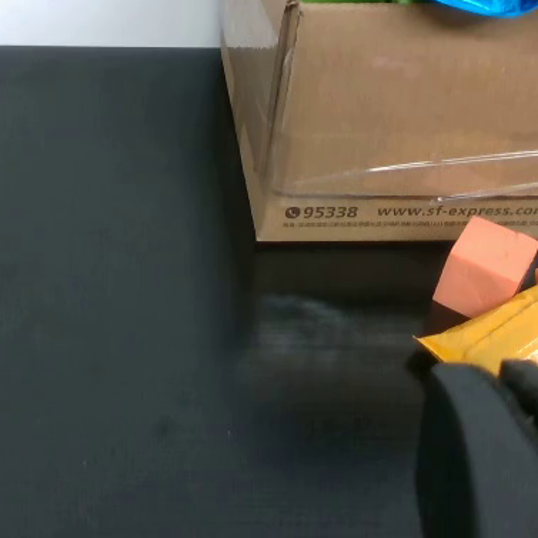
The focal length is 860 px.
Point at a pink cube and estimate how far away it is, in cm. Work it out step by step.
Position in the image: (490, 260)
Opposite edges: (466, 314), (504, 228)
Span in pixels = √((504 - 466)² + (314 - 228)²) = 94 px
Physical span ≈ 4.9 cm
Depth = focal length × physical span / span in pixels = 860 × 4.9 / 94 = 44.8 cm
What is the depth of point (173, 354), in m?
0.43
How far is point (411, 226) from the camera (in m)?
0.49
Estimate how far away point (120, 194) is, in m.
0.52
